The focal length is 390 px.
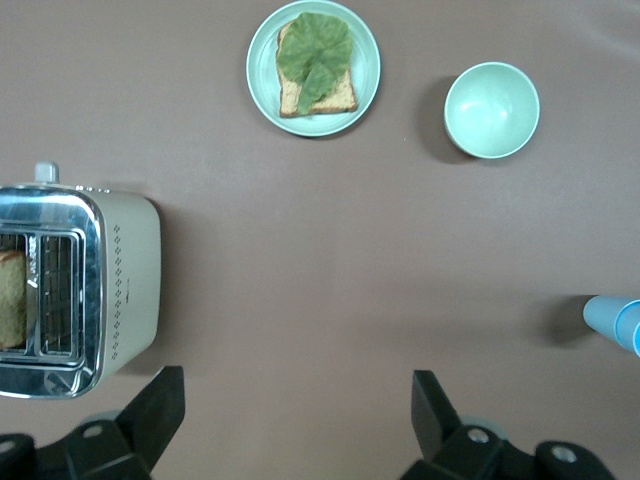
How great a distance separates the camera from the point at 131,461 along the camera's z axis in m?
0.090

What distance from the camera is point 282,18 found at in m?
0.575

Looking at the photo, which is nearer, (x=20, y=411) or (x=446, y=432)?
(x=446, y=432)

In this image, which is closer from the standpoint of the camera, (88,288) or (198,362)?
(88,288)

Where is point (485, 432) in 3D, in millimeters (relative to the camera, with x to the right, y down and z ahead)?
(46, 53, 109)

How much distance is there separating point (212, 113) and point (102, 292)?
314 millimetres

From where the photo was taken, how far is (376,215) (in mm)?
613

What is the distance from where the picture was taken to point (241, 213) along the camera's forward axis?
24.09 inches

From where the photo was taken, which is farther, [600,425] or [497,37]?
[600,425]

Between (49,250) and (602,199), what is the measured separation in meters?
0.783

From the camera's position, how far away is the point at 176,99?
0.599 m

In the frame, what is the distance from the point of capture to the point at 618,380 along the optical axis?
63.3cm

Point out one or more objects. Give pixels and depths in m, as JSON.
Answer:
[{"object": "green bowl", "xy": [490, 111], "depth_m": 0.590}, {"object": "toaster", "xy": [79, 290], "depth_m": 0.443}, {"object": "plate", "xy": [368, 68], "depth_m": 0.585}]

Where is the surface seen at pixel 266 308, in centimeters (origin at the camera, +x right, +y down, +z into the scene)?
(-9.1, 10.3, 62.3)

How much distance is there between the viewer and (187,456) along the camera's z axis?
0.640 meters

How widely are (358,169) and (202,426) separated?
1.610 feet

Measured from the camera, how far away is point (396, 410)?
63.5 cm

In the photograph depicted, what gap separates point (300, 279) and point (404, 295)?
6.63 inches
